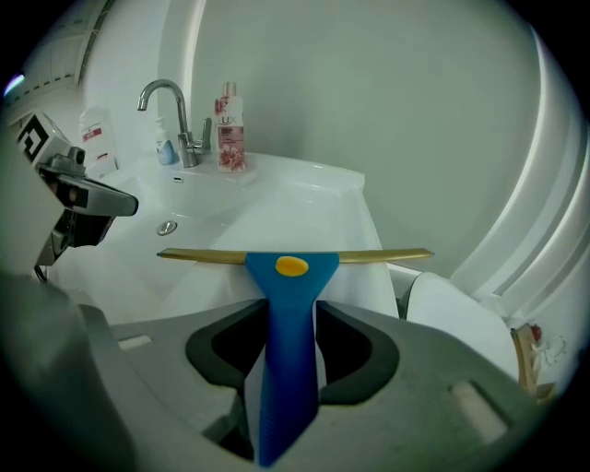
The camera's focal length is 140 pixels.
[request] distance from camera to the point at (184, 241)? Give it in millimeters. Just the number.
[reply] 315
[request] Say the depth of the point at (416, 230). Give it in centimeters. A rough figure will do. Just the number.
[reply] 44
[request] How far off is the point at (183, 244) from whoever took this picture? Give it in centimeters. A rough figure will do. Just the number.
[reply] 31
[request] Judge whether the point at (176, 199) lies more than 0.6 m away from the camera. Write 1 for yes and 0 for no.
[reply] 0
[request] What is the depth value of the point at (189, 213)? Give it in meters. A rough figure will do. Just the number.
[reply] 0.37
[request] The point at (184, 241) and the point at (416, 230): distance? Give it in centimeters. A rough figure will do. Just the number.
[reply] 77
